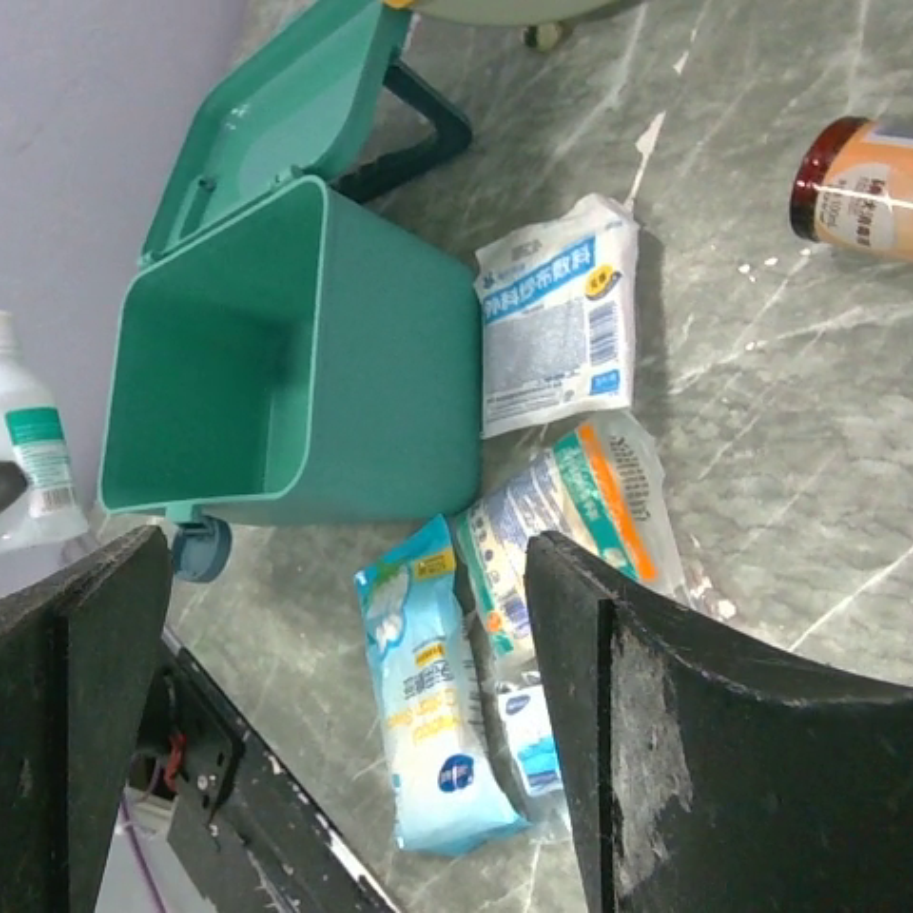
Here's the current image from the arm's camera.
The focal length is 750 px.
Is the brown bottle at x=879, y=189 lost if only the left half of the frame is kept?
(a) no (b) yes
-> b
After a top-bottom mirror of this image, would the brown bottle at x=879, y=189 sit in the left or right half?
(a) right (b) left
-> a
